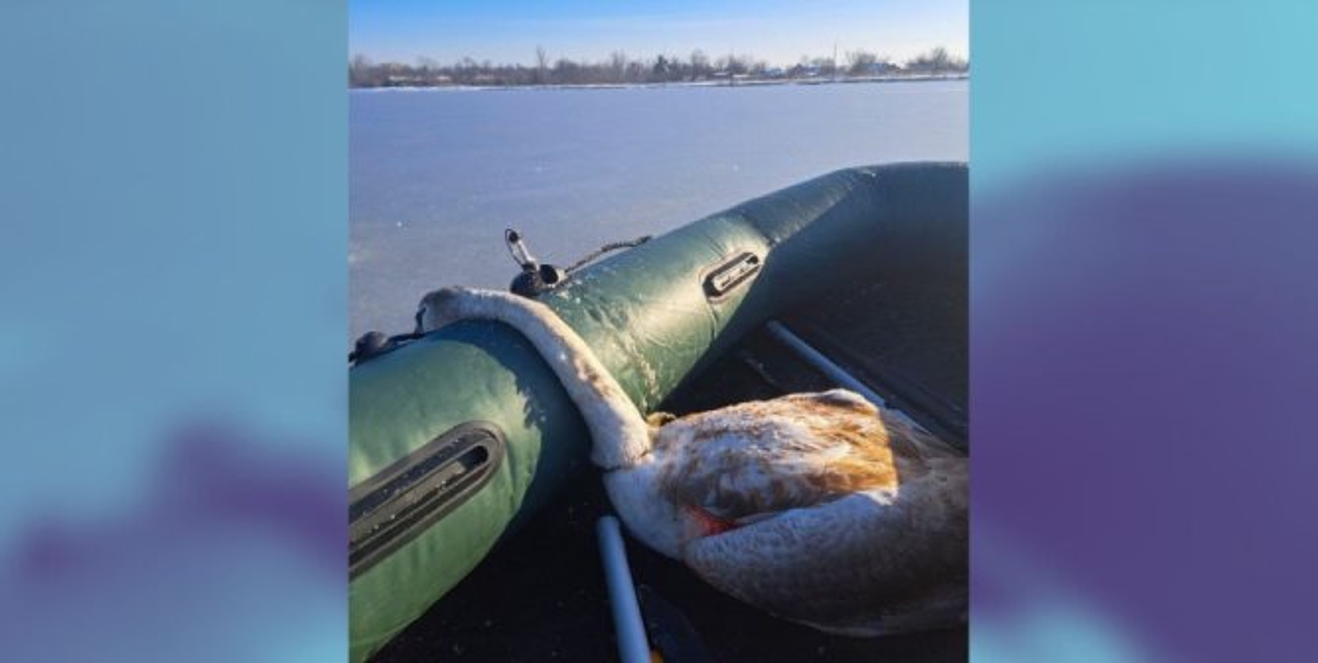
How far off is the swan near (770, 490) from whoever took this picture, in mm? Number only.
1770
